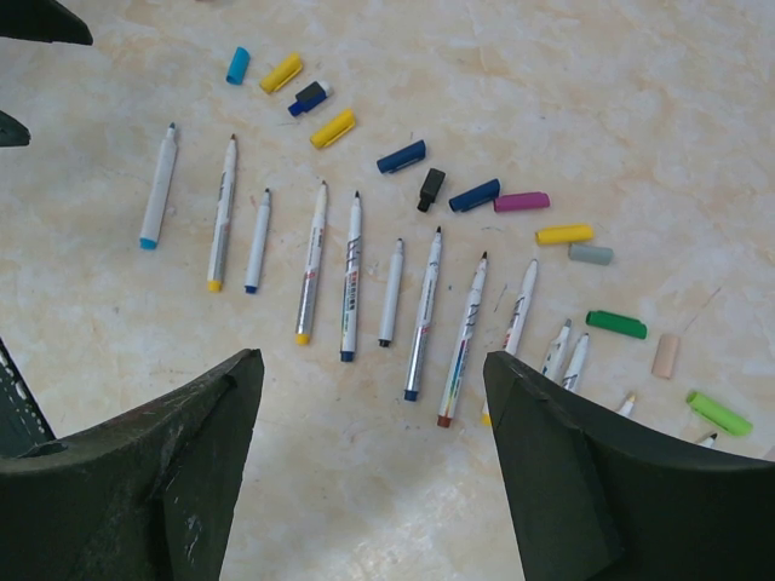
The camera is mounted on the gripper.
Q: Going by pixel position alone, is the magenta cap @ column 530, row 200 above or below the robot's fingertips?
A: Above.
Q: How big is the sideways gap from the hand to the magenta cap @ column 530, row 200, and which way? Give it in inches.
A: Right: 4.6 in.
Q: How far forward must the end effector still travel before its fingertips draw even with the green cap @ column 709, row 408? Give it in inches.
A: 2.8 in.
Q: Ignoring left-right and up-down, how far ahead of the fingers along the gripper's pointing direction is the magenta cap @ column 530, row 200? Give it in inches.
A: 8.4 in.
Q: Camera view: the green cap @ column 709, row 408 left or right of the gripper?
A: Right.
